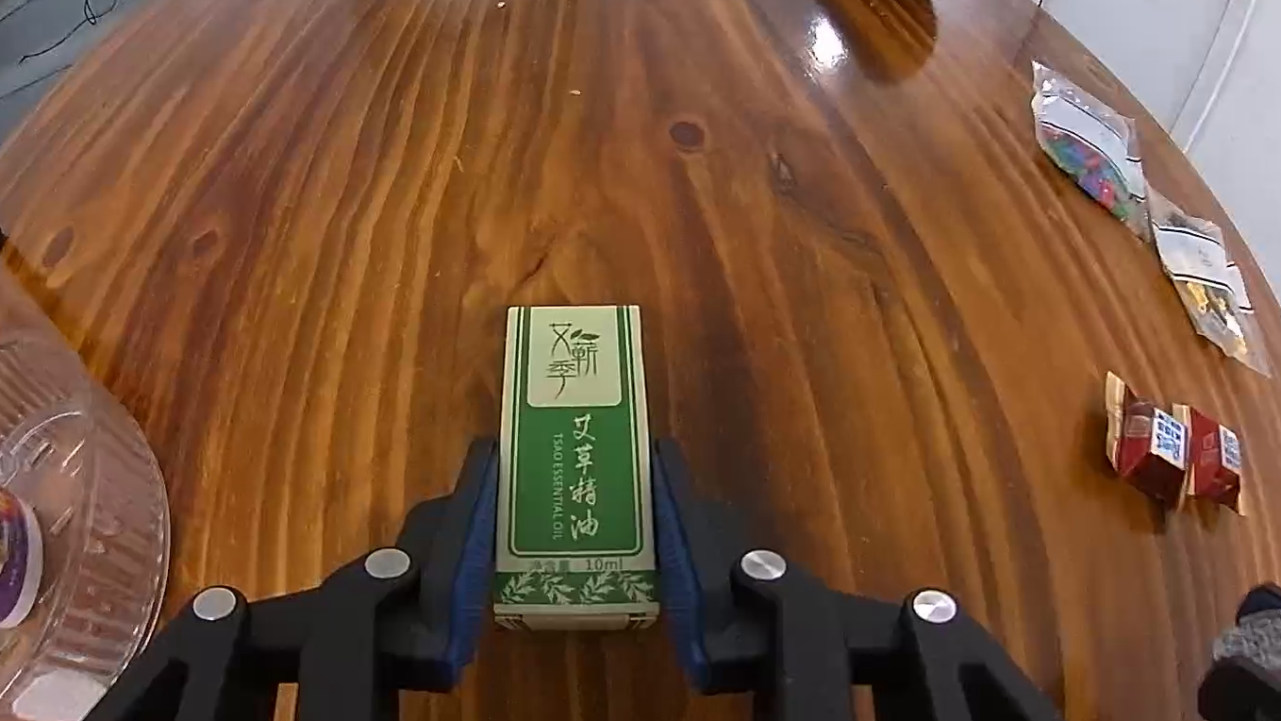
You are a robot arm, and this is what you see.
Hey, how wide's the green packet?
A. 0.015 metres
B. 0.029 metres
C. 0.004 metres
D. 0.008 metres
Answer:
B.
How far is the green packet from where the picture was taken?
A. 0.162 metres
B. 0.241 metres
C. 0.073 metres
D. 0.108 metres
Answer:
D.
